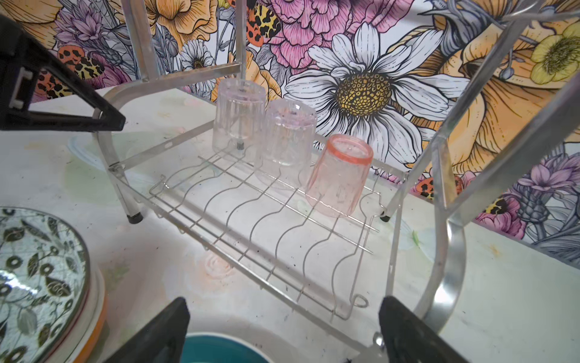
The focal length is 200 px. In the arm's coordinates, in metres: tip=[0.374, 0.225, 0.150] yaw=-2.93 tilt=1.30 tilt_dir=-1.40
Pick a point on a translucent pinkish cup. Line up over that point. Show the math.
Translucent pinkish cup: pixel (337, 167)
Going straight down, the gripper lands: below the picture
Error right in the picture ~ 0.070 m
Error up in the picture ~ 0.157 m
Picture right, in the arm's axes = (cos(yaw), sin(yaw)) = (cos(-2.93), sin(-2.93)) = (-0.978, -0.210)
Picture up, in the arm's axes = (-sin(yaw), cos(yaw)) = (0.210, -0.978)
Move = error right * picture right + error up * picture up = 0.070 * (-0.978, -0.210) + 0.157 * (0.210, -0.978) = (-0.035, -0.168) m
Goal = tip + move = (0.374, 0.225) + (-0.035, -0.168) = (0.339, 0.057) m
Length of the move = sqrt((-0.035)**2 + (-0.168)**2) = 0.172 m
Already lined up (within 0.02 m)? 0.172 >= 0.02, so no
